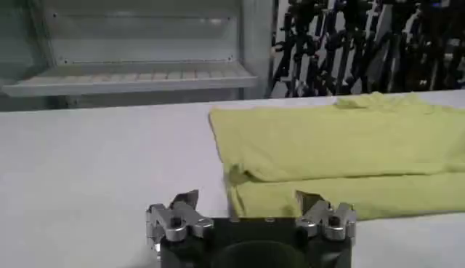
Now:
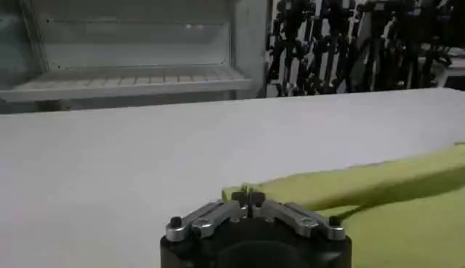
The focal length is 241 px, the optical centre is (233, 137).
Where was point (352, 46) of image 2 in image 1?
[369, 42]
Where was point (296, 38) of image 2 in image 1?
[307, 33]
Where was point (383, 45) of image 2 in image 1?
[405, 40]
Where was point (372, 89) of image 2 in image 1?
[390, 88]
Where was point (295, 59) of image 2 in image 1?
[305, 55]
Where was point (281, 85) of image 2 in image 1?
[291, 83]
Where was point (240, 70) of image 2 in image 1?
[247, 67]
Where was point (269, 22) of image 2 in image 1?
[274, 18]
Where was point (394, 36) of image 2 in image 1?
[418, 31]
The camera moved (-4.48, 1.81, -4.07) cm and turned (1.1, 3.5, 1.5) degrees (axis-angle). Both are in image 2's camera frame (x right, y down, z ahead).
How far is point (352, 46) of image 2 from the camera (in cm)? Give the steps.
Match in image 1: (369, 42)
Lens distortion: small
Without the rotation = (369, 42) rotated by (-1.1, -3.5, -1.5) degrees = (347, 47)
Shift in x = 347 - 352 = -5 px, too small to triangulate
Depth ≈ 141.5 cm
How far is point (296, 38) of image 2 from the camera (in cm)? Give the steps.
Match in image 1: (307, 33)
Lens distortion: small
Without the rotation = (307, 33) rotated by (-1.1, -3.5, -1.5) degrees = (288, 38)
Shift in x = 288 - 296 = -8 px, too small to triangulate
Depth ≈ 110.5 cm
